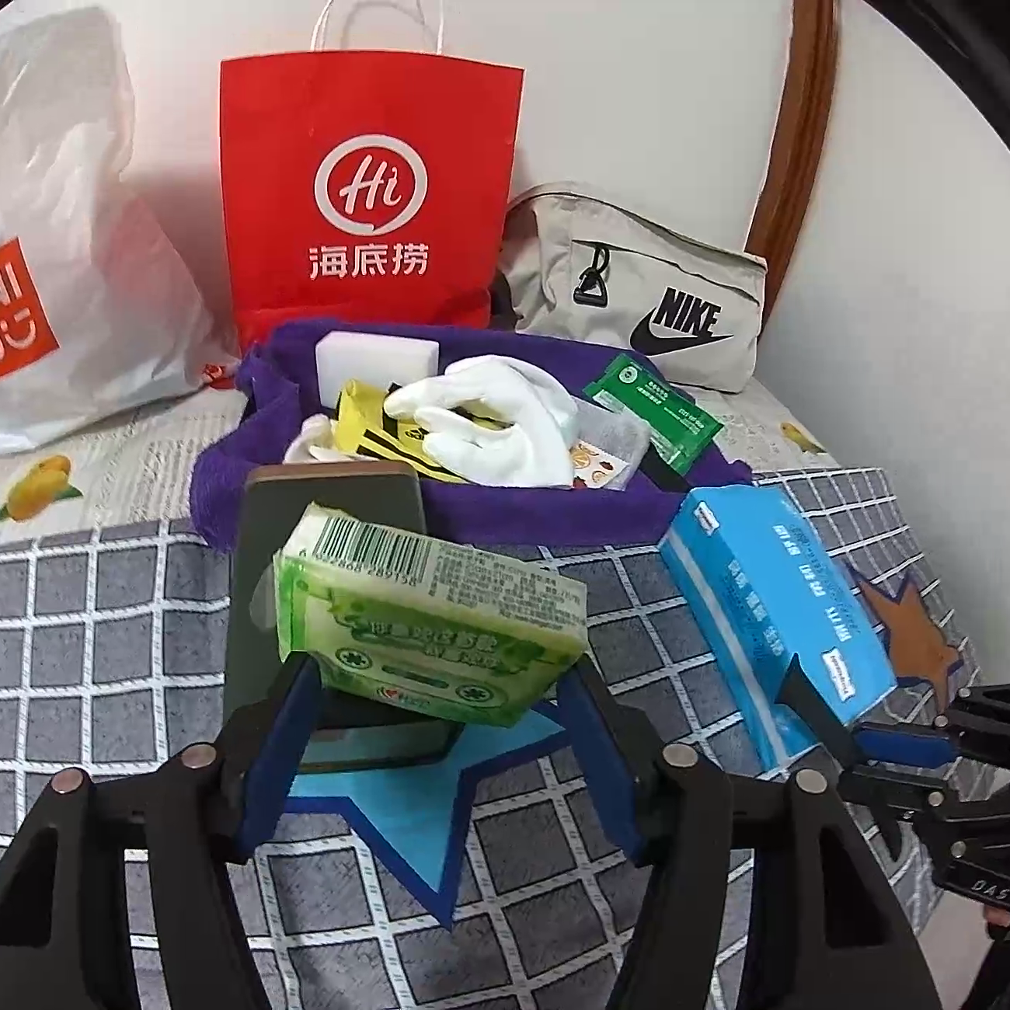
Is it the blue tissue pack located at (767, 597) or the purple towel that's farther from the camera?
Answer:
purple towel
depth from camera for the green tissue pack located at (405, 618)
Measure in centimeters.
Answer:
10.3
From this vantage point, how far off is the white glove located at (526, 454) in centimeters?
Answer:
25.5
